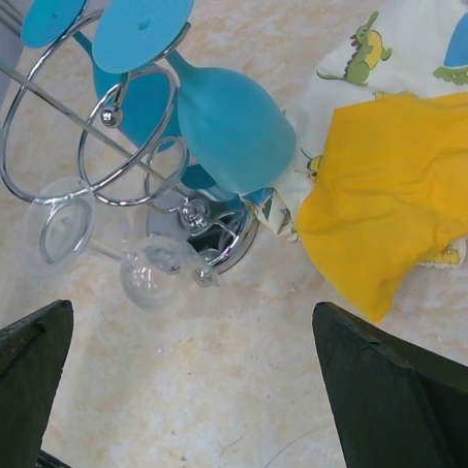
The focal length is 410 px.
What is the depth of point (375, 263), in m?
0.34
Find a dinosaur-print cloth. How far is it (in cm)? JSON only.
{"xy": [429, 49], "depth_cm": 37.0}
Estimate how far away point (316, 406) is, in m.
0.38
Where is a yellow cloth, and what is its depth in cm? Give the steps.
Position in the image: (417, 175)
Edges: (374, 101), (467, 232)
Size in the image = √((467 - 374)² + (232 - 101)²) = 161 px
Actual size ≈ 14.6 cm
Depth = focal length × actual size / size in the image = 410 × 14.6 / 161 = 37.2 cm
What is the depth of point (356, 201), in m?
0.37
